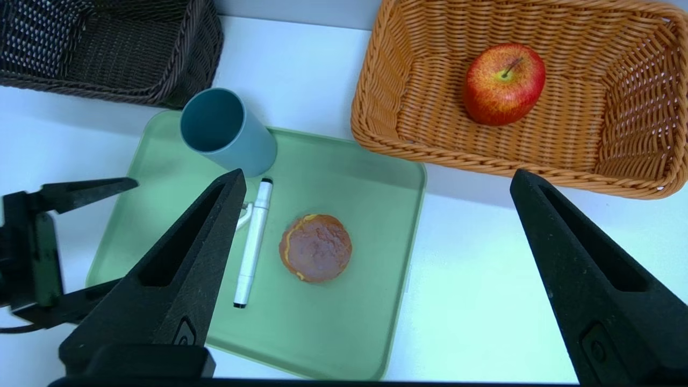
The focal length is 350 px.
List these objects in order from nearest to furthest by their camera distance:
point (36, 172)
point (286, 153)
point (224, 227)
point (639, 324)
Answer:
point (639, 324)
point (224, 227)
point (286, 153)
point (36, 172)

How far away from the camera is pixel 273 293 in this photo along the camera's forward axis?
0.403 meters

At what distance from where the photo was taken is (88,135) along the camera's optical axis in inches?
19.84

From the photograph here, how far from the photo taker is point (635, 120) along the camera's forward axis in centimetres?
34.6

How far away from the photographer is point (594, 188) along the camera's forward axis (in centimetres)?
29.9

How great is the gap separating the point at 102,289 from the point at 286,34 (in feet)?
1.286

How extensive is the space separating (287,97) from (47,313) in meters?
0.338

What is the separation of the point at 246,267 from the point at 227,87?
0.839 feet

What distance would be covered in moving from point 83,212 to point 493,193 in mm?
532

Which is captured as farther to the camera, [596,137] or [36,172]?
[36,172]

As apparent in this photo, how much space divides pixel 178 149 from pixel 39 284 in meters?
0.247

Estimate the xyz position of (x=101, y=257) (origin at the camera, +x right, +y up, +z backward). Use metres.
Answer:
(-0.317, -0.079, -0.446)

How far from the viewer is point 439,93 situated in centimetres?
42.1

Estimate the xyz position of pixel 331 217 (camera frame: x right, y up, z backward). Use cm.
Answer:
(-1.6, -2.4, -38.2)

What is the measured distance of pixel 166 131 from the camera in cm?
48.3

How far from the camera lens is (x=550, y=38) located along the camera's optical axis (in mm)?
375

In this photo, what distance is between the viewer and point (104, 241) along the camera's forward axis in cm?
44.7

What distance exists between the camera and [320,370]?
0.374m

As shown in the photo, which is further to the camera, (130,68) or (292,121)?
(130,68)

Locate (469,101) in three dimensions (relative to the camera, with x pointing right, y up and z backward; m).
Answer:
(0.129, 0.099, -0.366)

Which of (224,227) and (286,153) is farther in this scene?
(286,153)

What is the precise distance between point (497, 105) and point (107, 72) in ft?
1.785

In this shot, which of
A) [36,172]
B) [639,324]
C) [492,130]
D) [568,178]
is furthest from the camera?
[36,172]
